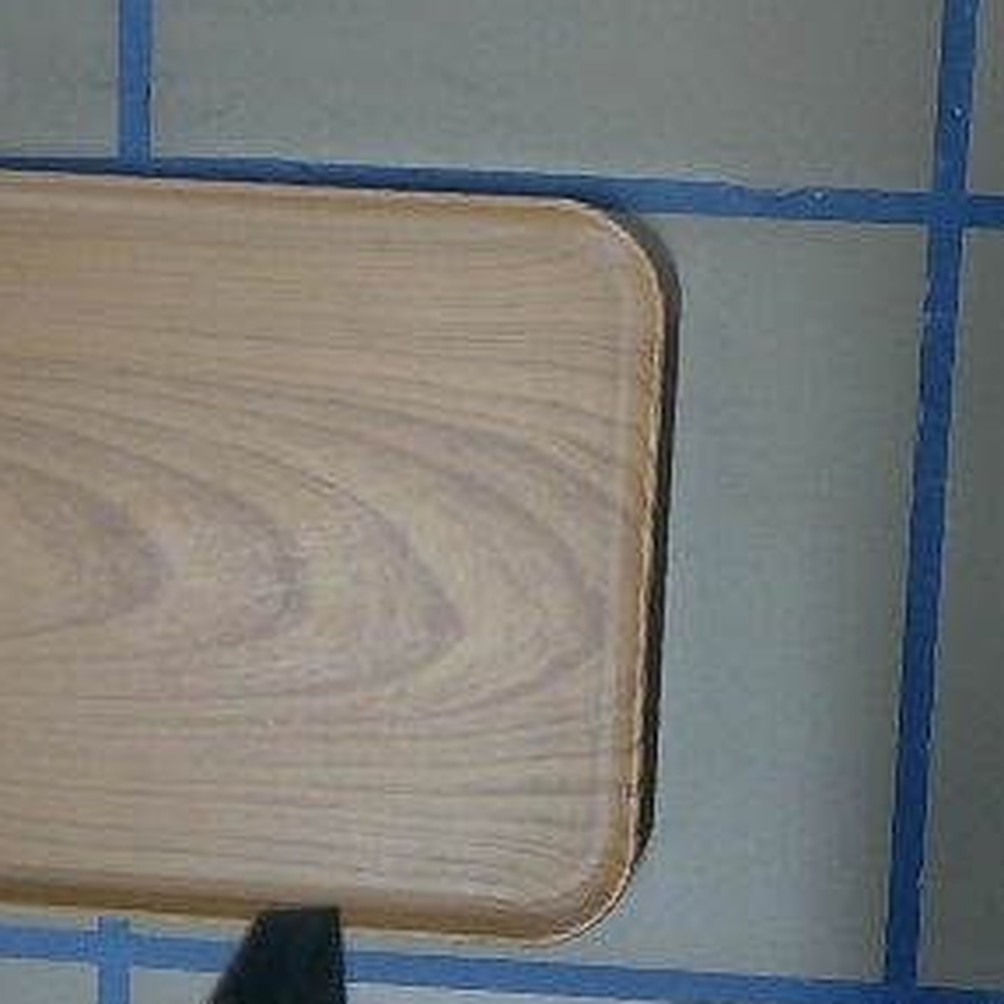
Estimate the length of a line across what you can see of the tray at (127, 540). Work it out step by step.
Real size ~ 22.5 cm
Edges: (121, 906), (161, 180)
Size in the image = sqrt((161 - 121)**2 + (906 - 180)**2) = 727 px
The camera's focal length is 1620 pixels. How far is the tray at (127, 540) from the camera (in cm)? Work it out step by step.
Depth = focal length * real size / size in the image = 1620 * 22.5 / 727 = 50.1 cm
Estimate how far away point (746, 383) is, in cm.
48.7
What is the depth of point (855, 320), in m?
0.484
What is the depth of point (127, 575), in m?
0.497
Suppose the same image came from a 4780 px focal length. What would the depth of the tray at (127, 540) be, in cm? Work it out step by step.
Depth = focal length * real size / size in the image = 4780 * 22.5 / 727 = 147.9 cm
